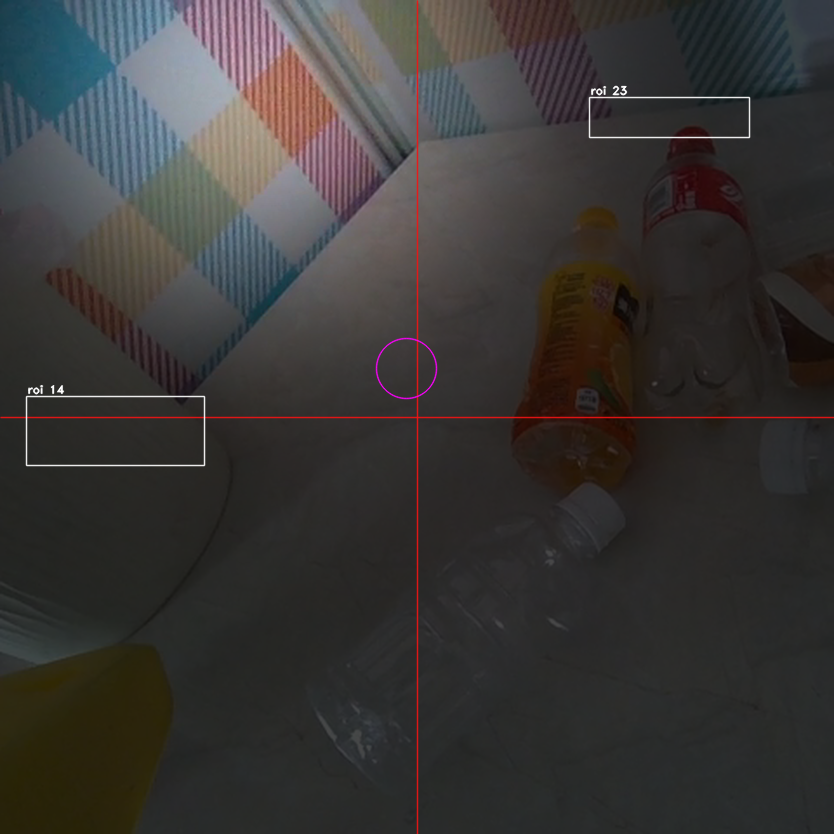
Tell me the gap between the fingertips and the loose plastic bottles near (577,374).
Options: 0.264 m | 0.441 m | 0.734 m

0.264 m

